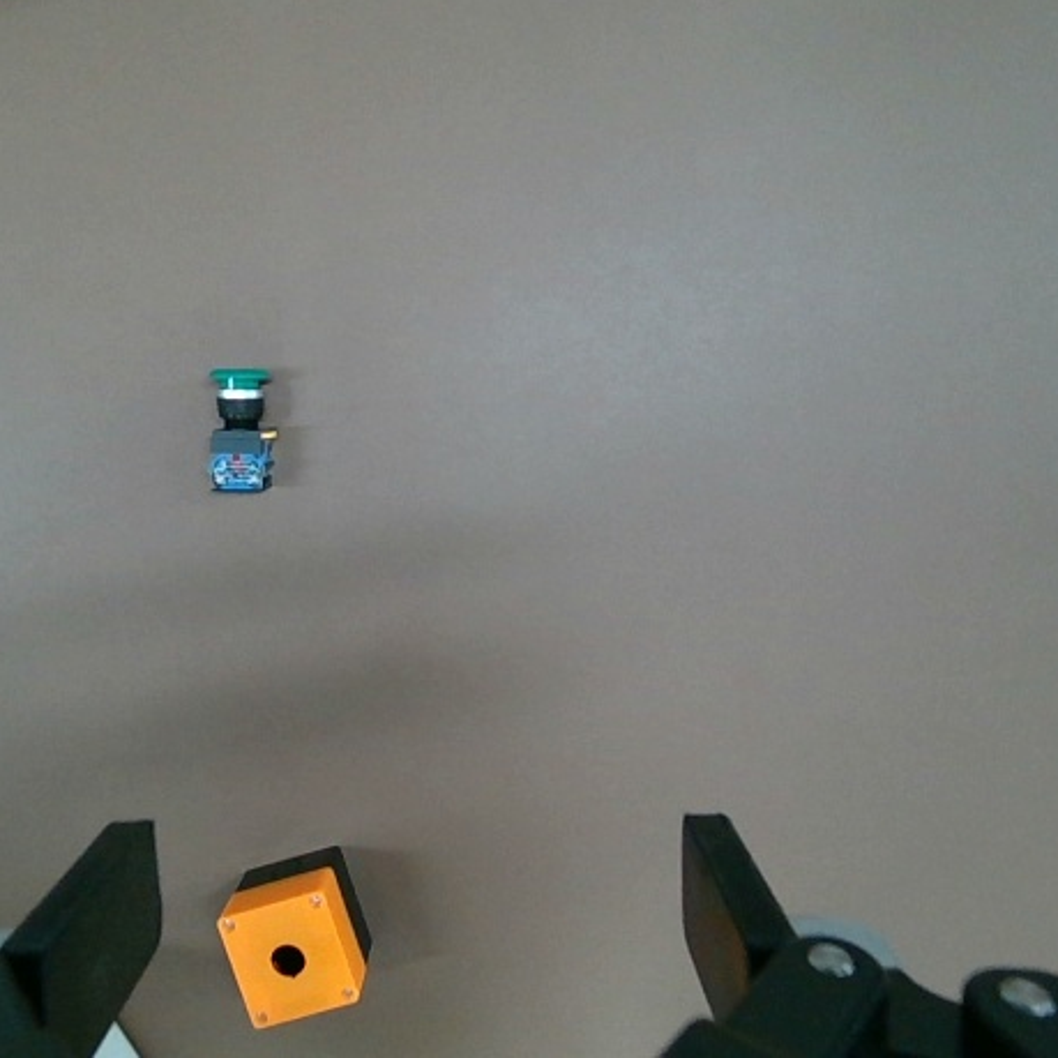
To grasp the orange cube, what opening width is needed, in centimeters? approximately 8.8 cm
